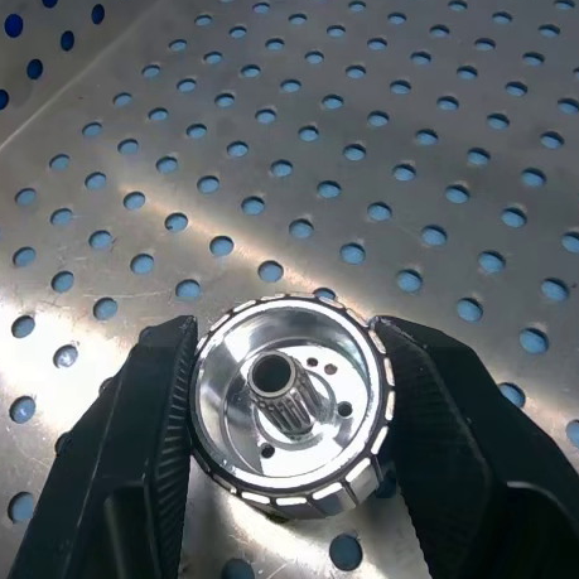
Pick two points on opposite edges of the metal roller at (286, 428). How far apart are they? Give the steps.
Physical span ≈ 3.9 cm
Endpoints: (273, 514), (308, 297)
Span in the image = √((308 - 273)² + (514 - 297)²) = 220 px
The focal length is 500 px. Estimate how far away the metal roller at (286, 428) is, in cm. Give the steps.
Distance = focal length · physical span / span in the image = 500 · 3.9 / 220 = 8.9 cm
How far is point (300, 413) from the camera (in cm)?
8.8
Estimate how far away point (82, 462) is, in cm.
6.4
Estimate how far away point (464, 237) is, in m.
0.137
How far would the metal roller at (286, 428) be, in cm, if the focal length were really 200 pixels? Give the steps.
Distance = focal length · physical span / span in the image = 200 · 3.9 / 220 = 3.5 cm
